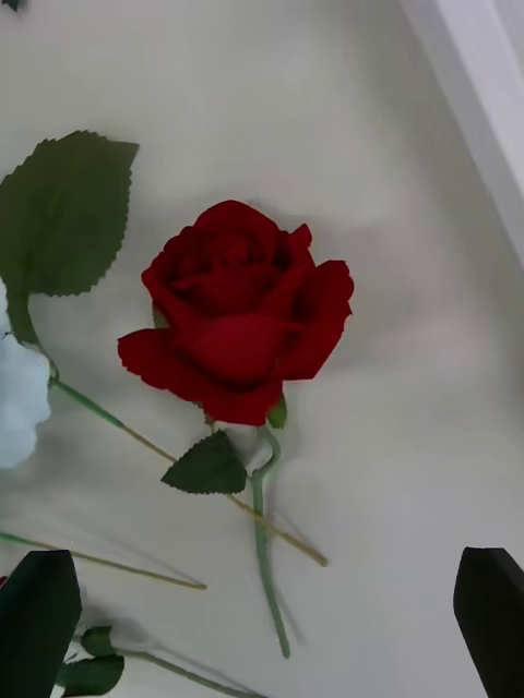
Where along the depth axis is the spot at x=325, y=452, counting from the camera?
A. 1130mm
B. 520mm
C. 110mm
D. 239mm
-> D. 239mm
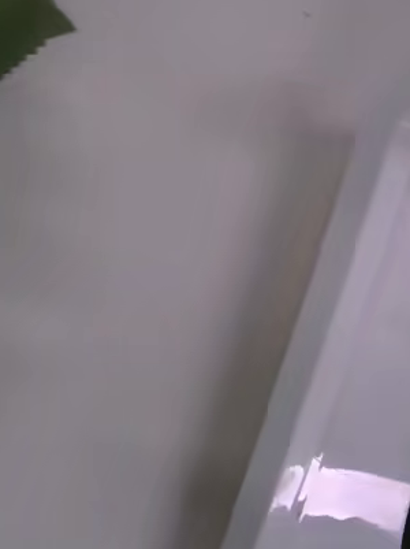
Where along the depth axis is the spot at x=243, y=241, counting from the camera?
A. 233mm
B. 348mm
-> A. 233mm
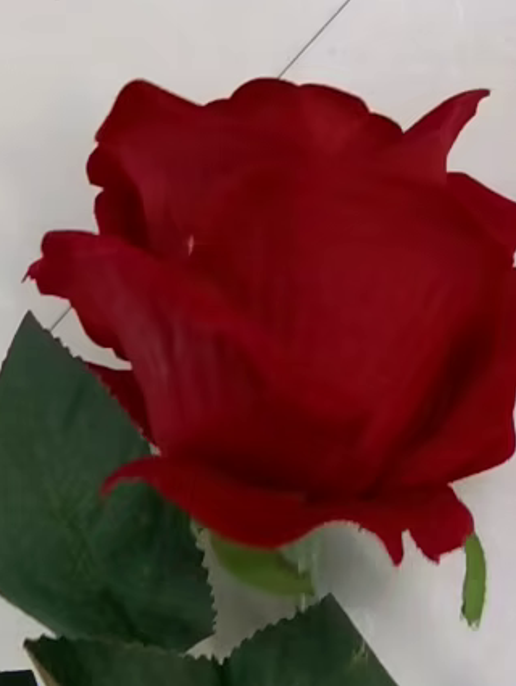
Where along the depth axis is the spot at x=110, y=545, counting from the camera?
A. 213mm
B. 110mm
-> B. 110mm
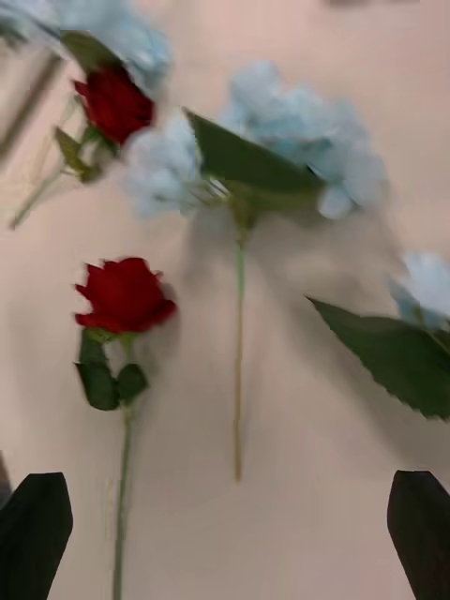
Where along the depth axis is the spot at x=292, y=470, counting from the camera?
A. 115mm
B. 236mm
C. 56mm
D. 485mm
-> B. 236mm
